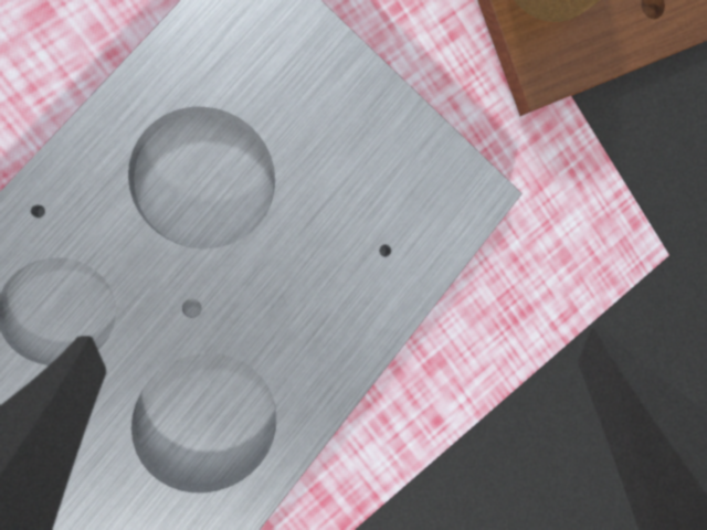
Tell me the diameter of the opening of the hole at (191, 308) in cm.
0.7 centimeters.
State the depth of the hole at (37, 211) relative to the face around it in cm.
0.7 centimeters.
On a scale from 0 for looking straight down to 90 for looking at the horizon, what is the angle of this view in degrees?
13 deg.
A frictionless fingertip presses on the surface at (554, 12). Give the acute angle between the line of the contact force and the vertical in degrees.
90 deg.
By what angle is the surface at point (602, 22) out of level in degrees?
0 deg.
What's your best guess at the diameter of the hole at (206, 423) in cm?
5.0 centimeters.
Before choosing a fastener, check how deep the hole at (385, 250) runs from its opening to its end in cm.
0.8 centimeters.
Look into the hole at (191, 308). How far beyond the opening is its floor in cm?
0.3 centimeters.
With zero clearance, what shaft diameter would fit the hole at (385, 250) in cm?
0.5 centimeters.
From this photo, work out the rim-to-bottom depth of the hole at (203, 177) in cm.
1.1 centimeters.
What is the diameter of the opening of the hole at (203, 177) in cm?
5.0 centimeters.
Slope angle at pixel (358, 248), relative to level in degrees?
0 deg.
